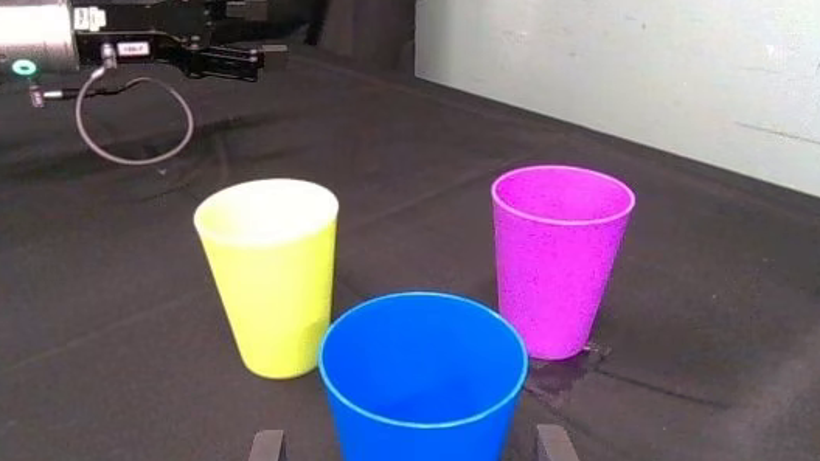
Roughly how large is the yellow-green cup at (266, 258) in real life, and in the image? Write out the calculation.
Physical size ≈ 9.5 cm
Opposite edges: (266, 179), (266, 376)
Apparent size = 376 - 179 = 197 px
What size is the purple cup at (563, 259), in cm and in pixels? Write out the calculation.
Physical size ≈ 9.5 cm
Opposite edges: (563, 166), (563, 357)
Apparent size = 357 - 166 = 191 px
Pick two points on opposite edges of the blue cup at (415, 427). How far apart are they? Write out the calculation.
Physical size ≈ 5.6 cm
Opposite edges: (330, 400), (500, 454)
Apparent size = sqrt((500 - 330)^2 + (454 - 400)^2) = 178 px
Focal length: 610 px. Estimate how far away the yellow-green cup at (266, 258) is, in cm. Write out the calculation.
Depth = focal length * physical size / apparent size = 610 * 9.5 / 197 = 29.4 cm
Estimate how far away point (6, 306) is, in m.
0.357
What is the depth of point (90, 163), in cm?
53.9
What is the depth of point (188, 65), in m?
0.447
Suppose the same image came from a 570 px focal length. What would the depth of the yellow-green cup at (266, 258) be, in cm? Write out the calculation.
Depth = focal length * physical size / apparent size = 570 * 9.5 / 197 = 27.5 cm
